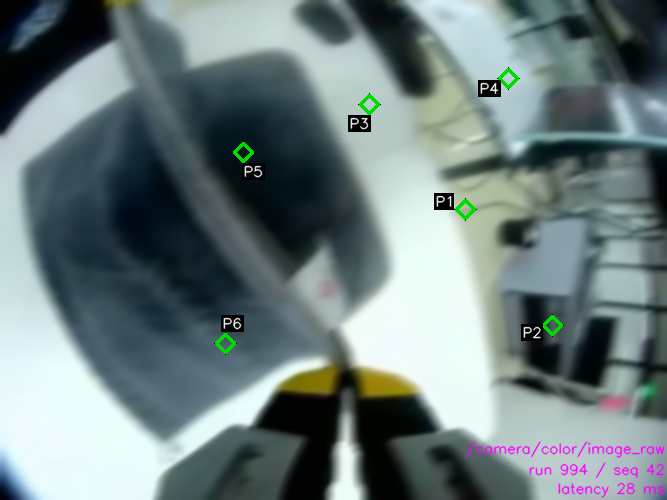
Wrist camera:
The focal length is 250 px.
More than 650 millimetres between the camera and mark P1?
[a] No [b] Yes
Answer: b
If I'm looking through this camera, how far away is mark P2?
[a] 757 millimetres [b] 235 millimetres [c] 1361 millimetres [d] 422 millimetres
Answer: c
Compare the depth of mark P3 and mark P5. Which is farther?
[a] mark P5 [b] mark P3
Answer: b
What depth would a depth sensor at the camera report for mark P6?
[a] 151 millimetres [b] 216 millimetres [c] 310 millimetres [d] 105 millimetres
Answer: b
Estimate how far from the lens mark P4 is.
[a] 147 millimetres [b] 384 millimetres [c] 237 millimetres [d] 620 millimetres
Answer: c
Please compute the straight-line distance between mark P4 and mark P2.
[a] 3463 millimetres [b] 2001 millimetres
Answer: b
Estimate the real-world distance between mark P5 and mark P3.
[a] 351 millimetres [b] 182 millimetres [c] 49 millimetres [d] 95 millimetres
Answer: b
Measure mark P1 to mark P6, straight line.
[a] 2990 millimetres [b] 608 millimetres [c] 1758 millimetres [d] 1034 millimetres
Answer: c
